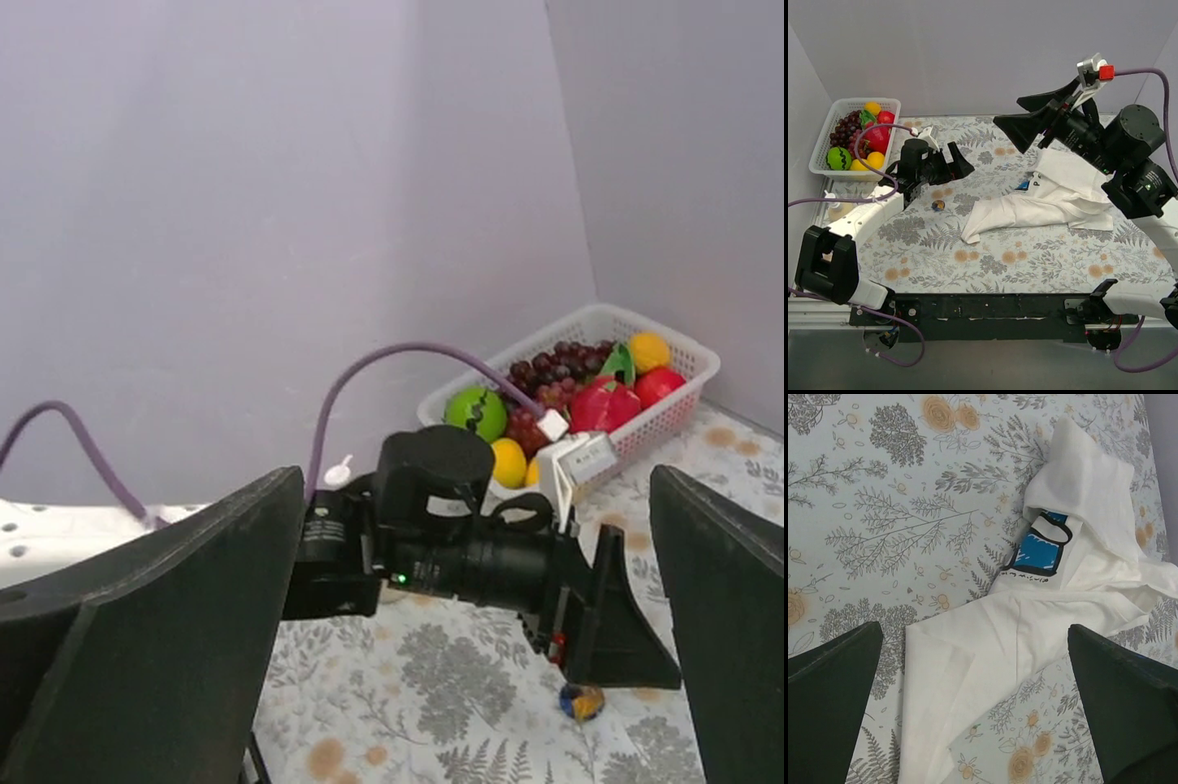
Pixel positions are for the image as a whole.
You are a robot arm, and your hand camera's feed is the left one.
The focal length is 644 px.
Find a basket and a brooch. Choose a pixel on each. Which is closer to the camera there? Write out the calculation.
Basket: at (678, 401), depth ~ 78.2 cm
Brooch: at (580, 702), depth ~ 62.0 cm
Depths: 62.0 < 78.2
Closer to the camera: brooch
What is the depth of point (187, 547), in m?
0.093
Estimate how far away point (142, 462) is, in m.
0.754
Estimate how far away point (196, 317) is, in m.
0.722
